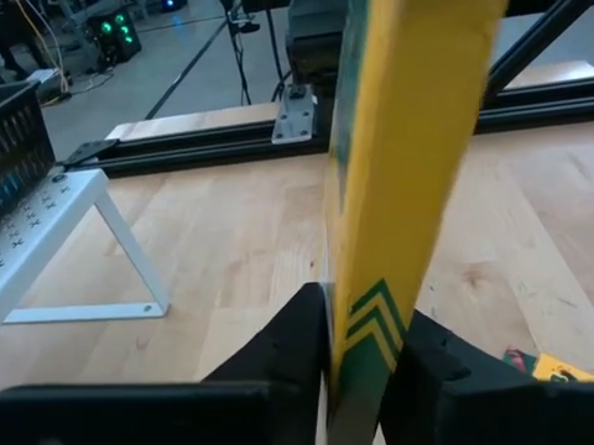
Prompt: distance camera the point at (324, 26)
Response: 421 mm, roughly.

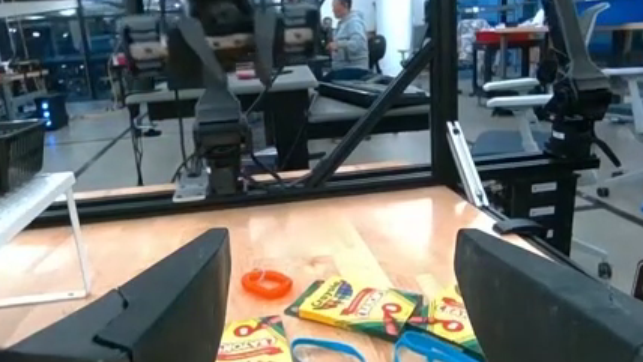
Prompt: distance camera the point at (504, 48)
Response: 4043 mm, roughly.

